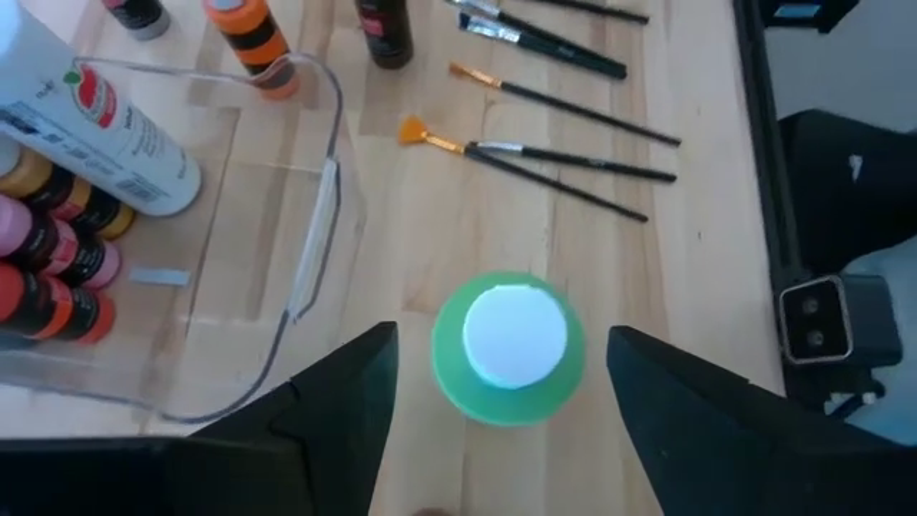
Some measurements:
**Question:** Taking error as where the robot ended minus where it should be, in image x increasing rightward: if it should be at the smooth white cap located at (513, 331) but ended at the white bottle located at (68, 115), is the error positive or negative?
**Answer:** Negative

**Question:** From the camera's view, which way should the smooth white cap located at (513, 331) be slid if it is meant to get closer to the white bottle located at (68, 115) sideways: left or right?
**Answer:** Left

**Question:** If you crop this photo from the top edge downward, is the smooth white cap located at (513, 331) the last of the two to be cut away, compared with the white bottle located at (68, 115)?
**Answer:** Yes

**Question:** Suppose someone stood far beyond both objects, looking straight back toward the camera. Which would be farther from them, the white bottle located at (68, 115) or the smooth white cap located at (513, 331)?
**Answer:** The smooth white cap

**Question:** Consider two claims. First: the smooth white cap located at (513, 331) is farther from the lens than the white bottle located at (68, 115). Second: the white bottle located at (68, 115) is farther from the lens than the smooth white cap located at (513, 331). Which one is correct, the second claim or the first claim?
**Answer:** The second claim

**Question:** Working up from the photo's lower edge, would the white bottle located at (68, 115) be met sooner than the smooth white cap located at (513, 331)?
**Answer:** No

